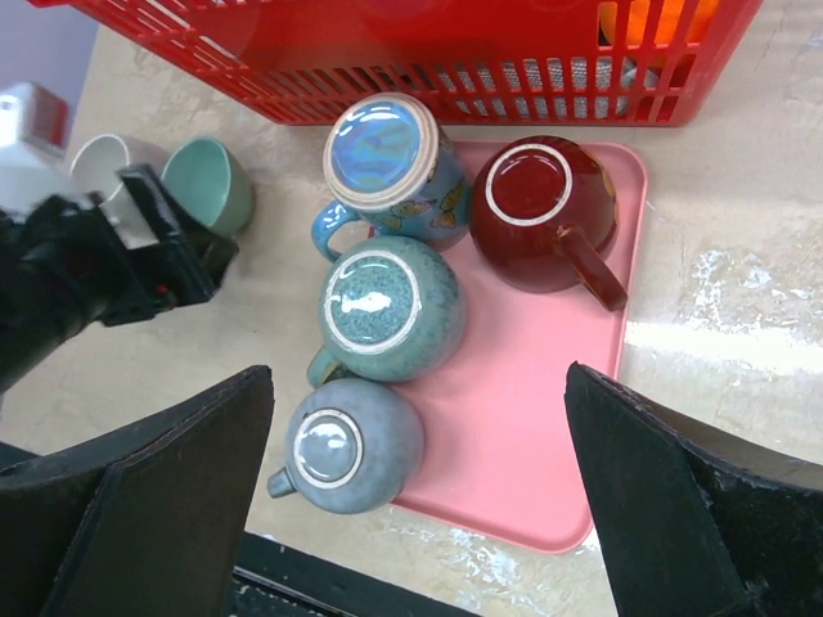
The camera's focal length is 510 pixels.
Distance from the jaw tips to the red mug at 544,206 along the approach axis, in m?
0.175 m

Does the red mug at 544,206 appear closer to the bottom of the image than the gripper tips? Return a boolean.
False

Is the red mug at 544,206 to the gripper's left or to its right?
Right

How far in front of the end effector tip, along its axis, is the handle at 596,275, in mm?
149 mm

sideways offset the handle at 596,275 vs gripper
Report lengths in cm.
Right 11.4 cm

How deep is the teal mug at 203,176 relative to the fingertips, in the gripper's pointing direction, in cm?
33.8 cm

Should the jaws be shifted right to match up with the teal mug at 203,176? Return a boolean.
False

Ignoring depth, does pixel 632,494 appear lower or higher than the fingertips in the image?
Lower

